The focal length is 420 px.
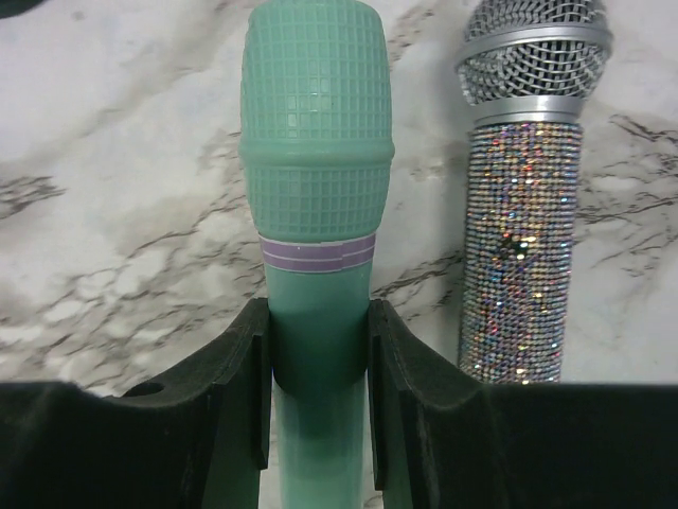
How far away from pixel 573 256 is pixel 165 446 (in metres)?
0.182

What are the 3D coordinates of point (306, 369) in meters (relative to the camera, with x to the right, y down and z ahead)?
(-0.011, 0.035, 0.129)

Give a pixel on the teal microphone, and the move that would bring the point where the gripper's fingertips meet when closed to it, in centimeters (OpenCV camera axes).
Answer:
(317, 159), offset (0.0, -4.4, -4.6)

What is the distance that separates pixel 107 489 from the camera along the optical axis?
0.045 metres

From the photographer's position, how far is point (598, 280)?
0.183 m

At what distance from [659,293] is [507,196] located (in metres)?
0.097

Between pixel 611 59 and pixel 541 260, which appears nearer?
pixel 541 260

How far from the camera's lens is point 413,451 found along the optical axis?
0.061 meters

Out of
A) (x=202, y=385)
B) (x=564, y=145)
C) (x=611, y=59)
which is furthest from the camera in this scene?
(x=611, y=59)

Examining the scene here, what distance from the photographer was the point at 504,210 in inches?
5.76

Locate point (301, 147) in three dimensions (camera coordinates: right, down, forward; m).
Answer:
(-0.010, -0.027, 0.102)

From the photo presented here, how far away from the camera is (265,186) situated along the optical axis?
109 mm

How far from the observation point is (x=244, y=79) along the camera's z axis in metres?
0.110

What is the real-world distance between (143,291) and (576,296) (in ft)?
0.672

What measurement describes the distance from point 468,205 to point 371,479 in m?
0.144

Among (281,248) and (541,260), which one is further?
(541,260)

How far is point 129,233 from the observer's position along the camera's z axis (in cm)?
20.2

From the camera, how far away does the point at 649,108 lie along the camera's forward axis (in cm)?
17.2
